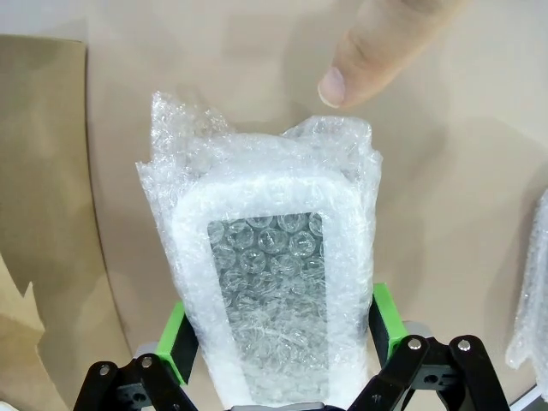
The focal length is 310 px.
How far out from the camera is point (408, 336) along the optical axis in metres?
0.096

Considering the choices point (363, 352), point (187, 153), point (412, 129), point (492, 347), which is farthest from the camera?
point (492, 347)

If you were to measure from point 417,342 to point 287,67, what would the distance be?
0.427 feet

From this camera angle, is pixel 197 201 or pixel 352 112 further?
pixel 352 112

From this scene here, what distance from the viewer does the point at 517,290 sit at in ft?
0.586

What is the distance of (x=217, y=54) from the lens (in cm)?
13.8

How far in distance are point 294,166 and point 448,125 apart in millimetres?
102

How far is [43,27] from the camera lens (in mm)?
129

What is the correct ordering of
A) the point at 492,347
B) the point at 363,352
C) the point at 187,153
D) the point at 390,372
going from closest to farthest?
the point at 390,372
the point at 187,153
the point at 363,352
the point at 492,347

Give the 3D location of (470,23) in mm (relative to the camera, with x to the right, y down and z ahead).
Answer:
(105, -101, 122)

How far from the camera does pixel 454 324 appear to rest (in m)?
0.190

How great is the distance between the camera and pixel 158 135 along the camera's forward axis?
11.0 cm

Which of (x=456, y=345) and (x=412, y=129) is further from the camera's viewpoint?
(x=412, y=129)

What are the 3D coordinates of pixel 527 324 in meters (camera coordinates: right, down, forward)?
(0.195, 0.088, 0.172)

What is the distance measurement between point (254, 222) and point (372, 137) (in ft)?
0.275

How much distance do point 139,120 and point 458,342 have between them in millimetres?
176

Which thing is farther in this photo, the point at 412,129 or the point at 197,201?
the point at 412,129

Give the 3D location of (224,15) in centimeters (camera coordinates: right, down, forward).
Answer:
(-2.5, -9.6, 13.1)

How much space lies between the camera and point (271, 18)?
13.1 cm

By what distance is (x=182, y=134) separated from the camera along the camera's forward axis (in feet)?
0.362

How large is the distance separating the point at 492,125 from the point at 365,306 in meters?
0.125

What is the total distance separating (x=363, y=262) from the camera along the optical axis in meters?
0.108

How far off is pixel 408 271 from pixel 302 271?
99mm
